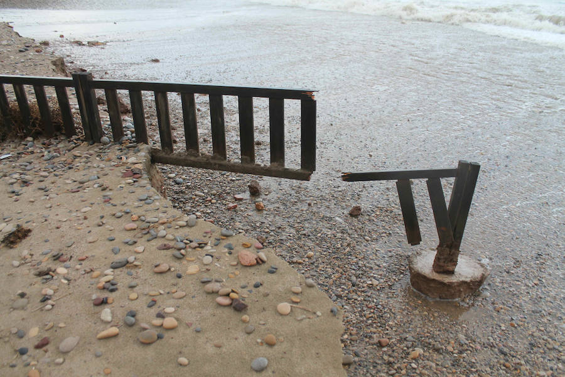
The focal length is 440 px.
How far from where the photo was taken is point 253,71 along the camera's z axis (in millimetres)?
9430

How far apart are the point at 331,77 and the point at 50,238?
6.87 metres

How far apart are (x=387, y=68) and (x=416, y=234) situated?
7.08 meters

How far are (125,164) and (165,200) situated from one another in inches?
33.8

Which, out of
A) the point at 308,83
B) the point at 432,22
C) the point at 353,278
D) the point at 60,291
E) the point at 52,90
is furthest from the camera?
the point at 432,22

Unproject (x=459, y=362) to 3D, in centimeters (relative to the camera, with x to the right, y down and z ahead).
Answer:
(110, 108, 276)

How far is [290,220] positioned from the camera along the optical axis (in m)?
4.35

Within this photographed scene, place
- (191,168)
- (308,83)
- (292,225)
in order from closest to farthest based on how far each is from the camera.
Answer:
(292,225), (191,168), (308,83)

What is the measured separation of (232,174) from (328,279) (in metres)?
2.28

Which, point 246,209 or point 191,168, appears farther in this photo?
point 191,168

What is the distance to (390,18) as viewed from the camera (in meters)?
18.0

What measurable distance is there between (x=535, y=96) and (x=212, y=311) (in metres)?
7.08

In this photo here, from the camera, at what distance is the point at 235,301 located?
281 cm

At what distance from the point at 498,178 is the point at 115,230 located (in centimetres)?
408

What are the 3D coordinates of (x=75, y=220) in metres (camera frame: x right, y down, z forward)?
(-1.70, 0.26, 3.64)

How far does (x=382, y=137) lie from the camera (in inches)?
245

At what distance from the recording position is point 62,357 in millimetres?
2389

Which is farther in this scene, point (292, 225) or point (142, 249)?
point (292, 225)

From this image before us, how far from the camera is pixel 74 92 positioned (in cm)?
745

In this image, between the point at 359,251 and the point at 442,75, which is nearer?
the point at 359,251

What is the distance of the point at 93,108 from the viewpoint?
4859 millimetres

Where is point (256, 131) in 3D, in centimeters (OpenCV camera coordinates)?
(-38, -83, 650)

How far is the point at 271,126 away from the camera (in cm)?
410
